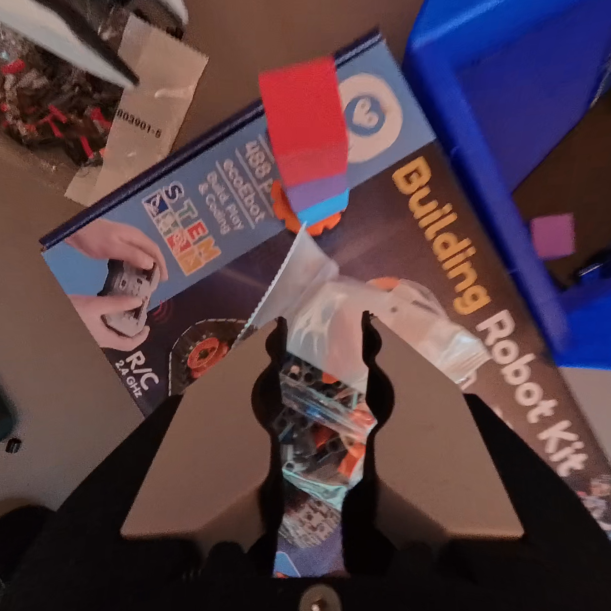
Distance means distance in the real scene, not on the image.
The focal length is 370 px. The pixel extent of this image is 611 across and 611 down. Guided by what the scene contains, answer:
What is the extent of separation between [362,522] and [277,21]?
1.061 feet

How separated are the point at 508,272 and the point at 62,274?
0.844 ft

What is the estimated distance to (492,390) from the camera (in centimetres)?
19.8

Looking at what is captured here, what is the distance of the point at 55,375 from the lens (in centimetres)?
27.6

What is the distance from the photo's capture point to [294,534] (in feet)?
0.653

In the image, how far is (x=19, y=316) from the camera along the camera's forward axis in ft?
0.920

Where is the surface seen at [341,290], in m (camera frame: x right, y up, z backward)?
(0.018, 0.005, -0.176)

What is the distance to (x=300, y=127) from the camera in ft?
0.404

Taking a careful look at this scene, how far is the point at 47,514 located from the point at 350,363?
0.269 metres

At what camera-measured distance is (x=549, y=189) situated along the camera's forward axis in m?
0.255

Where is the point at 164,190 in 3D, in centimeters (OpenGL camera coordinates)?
(-7.7, 6.0, -21.9)

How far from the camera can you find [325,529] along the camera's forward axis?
19.8 cm

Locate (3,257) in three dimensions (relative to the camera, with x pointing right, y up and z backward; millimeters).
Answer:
(-216, 30, -283)

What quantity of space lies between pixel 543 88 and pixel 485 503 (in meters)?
0.297

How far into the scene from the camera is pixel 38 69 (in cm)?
27.9

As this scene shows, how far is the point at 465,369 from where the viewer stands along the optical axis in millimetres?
183

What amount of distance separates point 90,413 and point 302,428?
0.615 ft
